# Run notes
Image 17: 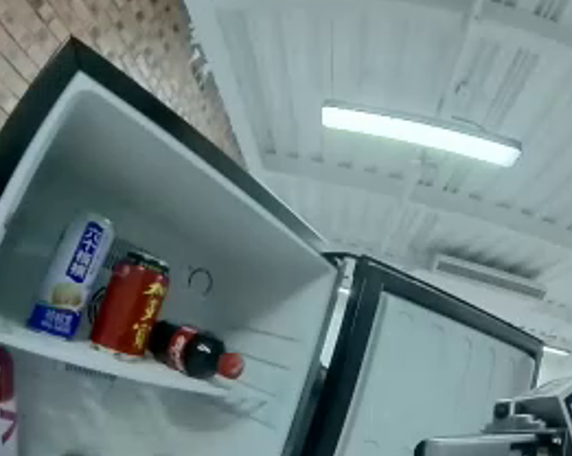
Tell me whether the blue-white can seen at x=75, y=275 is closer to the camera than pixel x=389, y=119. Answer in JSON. {"result": true}
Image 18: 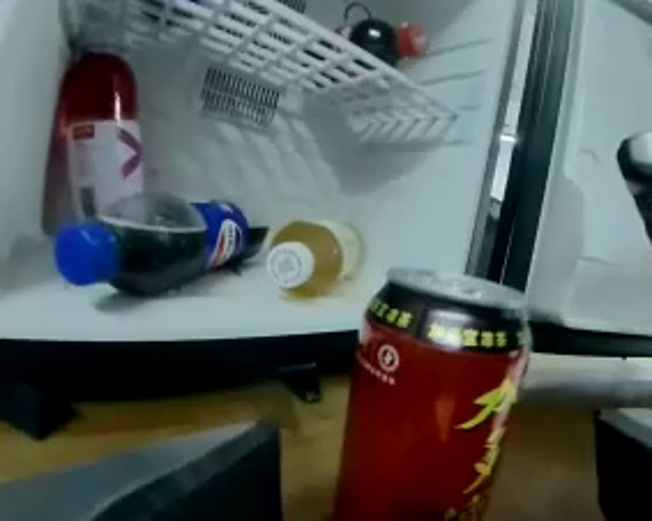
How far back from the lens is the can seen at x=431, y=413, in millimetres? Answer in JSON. {"result_mm": 113}
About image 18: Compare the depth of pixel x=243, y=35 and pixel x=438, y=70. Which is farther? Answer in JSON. {"result": "pixel x=438, y=70"}
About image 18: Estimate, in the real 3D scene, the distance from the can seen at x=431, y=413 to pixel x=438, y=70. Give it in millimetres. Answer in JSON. {"result_mm": 412}
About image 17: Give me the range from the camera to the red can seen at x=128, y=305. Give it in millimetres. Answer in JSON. {"result_mm": 348}
